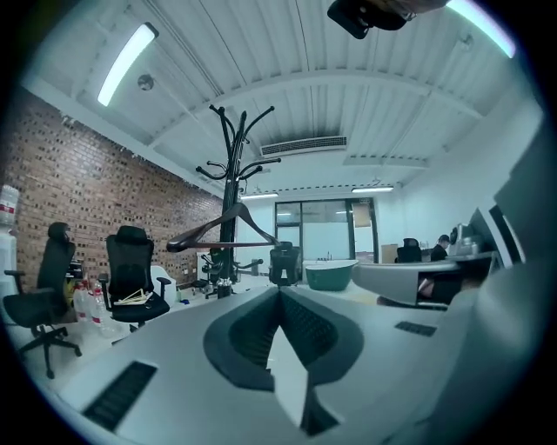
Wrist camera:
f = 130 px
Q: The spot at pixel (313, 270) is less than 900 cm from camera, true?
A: yes
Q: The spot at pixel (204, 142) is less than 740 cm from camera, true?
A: yes
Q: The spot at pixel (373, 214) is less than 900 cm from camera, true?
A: yes
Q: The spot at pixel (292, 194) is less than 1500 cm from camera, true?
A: yes
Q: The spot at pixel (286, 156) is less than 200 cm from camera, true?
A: no
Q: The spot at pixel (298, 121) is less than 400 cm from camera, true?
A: yes
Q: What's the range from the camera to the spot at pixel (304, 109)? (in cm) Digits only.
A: 238
